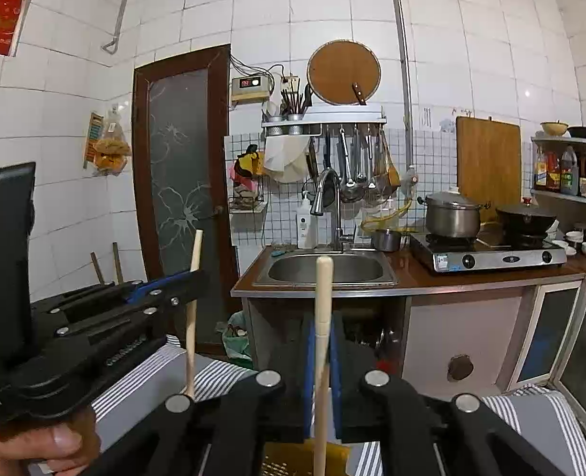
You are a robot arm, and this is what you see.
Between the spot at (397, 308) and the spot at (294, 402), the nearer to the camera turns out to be the spot at (294, 402).
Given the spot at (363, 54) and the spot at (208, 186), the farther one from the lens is the spot at (208, 186).
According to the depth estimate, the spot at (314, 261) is 1.27 meters from the camera.
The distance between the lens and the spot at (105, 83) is 1.43 meters.
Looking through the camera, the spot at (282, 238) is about 1.54 meters away.
